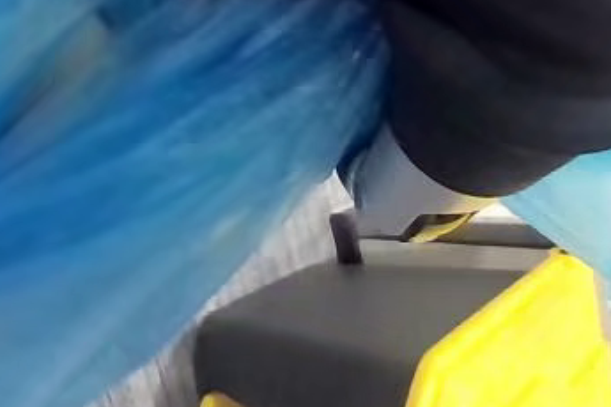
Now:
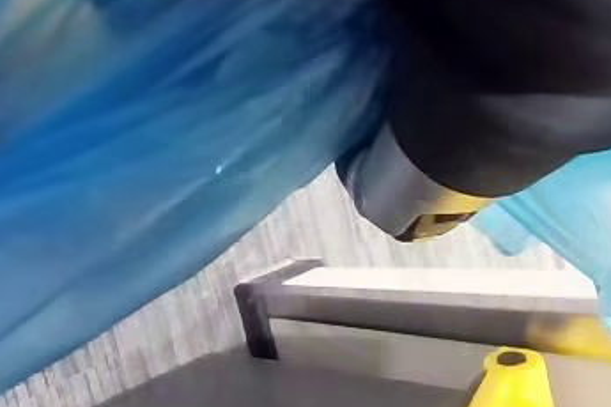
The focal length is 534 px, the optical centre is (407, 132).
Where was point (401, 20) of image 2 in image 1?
on the gripper
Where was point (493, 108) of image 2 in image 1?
on the gripper
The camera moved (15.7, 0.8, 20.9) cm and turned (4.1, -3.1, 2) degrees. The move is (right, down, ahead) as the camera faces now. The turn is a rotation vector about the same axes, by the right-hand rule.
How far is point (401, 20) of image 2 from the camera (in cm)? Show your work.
Same point in image 1: it moves with the camera, so can't triangulate
Estimated depth ~ 7.9 cm
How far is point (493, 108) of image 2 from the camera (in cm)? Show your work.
Same point in image 1: it moves with the camera, so can't triangulate
Estimated depth ~ 8.1 cm
